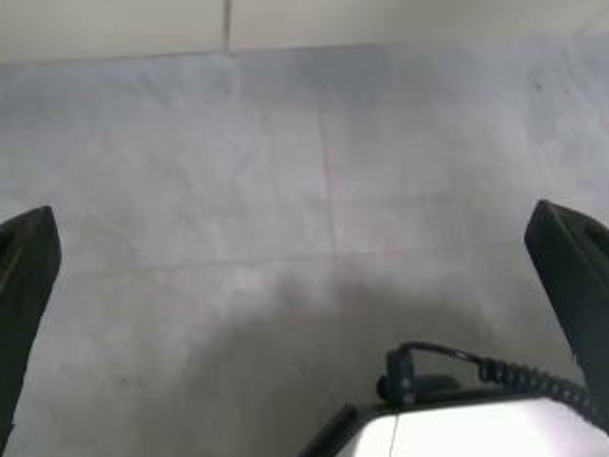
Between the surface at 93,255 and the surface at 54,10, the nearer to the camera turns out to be the surface at 54,10.
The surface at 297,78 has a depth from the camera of 81 cm.
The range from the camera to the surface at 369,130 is 82 cm.
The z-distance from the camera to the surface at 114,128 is 77 cm.
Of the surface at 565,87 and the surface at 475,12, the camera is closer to the surface at 475,12.
